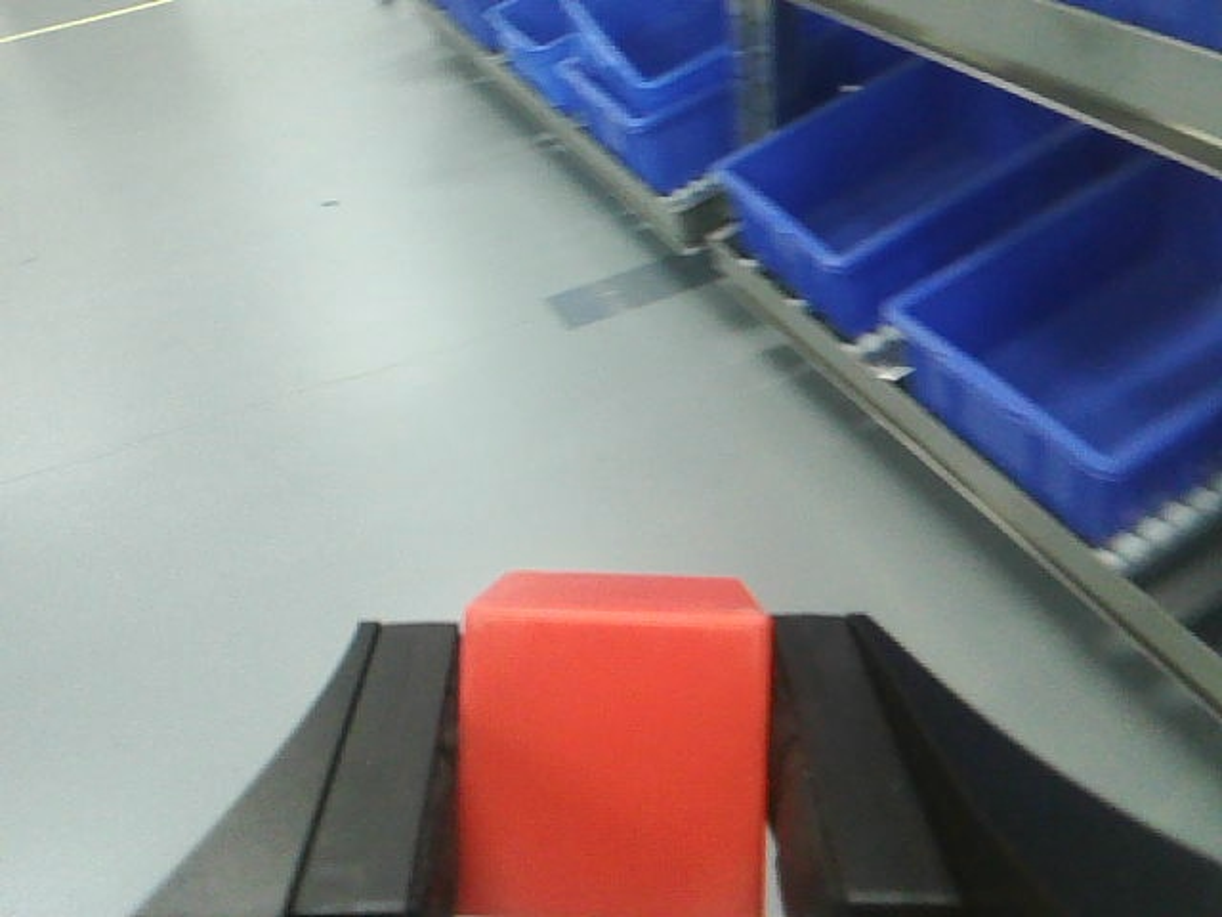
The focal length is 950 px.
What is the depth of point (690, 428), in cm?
153.1
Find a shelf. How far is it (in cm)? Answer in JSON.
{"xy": [955, 472], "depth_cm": 119.0}
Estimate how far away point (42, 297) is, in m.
2.174
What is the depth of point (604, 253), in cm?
194.7
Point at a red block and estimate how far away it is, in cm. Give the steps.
Location: (611, 747)
Opposite edges: (459, 743), (767, 747)
Apparent span = √((767 − 459)² + (747 − 743)²) = 308 px
Real span ≈ 3.4 cm
Depth = focal length × real span ÷ apparent span = 950 × 3.4 ÷ 308 = 10.5 cm
